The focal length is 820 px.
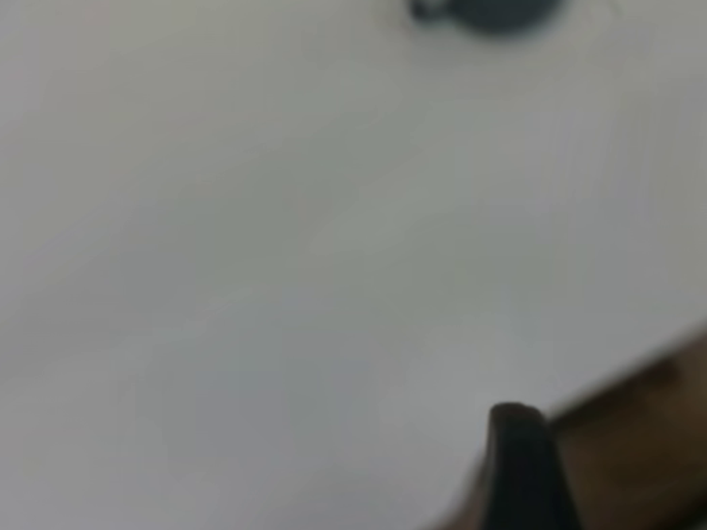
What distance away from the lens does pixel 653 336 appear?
21.68 inches

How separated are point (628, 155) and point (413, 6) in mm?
193

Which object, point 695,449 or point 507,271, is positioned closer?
point 507,271

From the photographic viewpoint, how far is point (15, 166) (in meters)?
0.64

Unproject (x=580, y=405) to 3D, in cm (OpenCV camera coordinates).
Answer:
(15.0, 9.3, 54.3)

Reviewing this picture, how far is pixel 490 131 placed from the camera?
0.60m

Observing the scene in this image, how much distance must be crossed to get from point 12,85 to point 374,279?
325 millimetres

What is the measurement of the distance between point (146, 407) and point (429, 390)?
194 mm

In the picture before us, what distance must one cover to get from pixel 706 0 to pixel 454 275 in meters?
0.28

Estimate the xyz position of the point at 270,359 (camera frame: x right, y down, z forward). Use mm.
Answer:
(-57, 66, 573)

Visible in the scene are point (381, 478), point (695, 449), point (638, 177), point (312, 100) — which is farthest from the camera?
point (695, 449)

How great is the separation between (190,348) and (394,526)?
0.606ft

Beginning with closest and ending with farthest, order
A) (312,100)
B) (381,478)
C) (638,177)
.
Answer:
(381,478), (638,177), (312,100)

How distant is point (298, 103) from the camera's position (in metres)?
0.63

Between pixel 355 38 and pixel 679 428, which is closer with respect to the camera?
pixel 355 38

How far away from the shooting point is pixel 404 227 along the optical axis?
591mm

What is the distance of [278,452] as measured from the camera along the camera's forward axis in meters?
0.55

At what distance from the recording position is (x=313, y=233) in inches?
23.49

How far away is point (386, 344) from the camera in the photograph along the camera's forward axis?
56.7 cm

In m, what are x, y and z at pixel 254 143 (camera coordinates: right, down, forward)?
(-0.074, -0.091, 0.622)

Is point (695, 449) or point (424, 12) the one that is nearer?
point (424, 12)

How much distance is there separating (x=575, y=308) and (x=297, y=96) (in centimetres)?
25.9

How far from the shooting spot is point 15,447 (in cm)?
57.3
